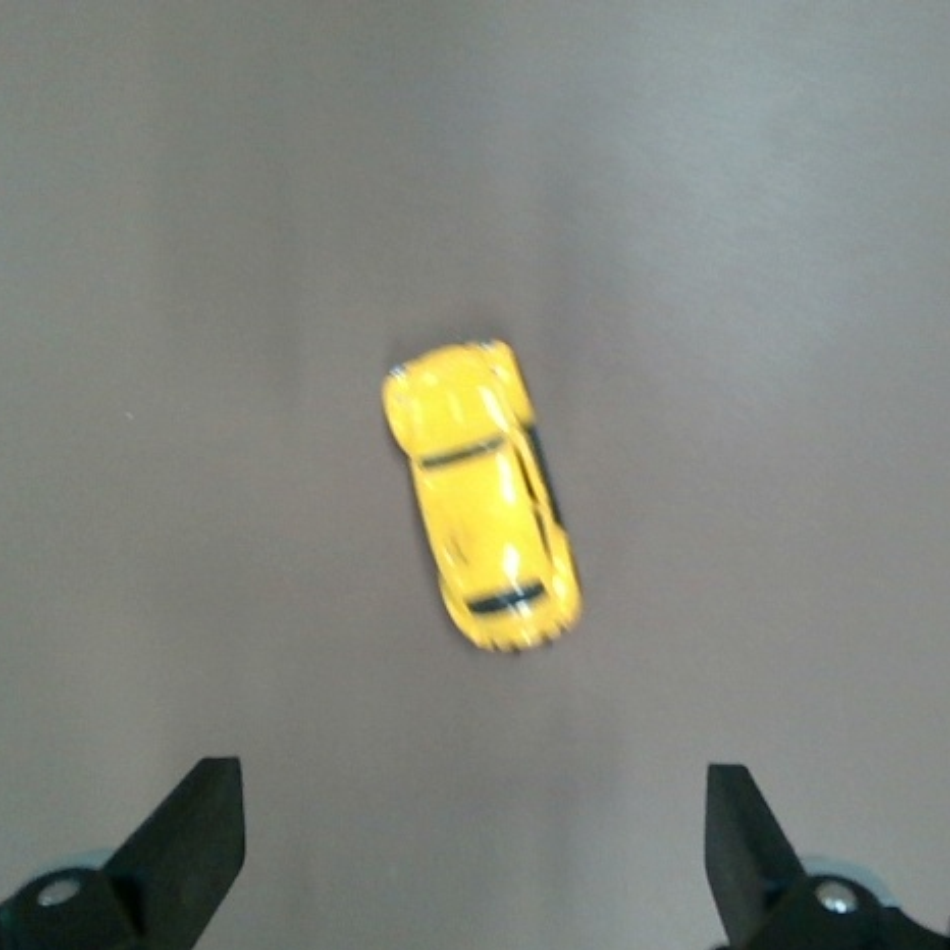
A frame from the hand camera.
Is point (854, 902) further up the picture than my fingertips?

no

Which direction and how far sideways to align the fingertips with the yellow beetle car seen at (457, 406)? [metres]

0.012 metres left

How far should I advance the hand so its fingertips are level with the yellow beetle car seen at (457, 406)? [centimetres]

9.6 centimetres

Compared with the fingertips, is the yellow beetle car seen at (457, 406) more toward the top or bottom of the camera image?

top

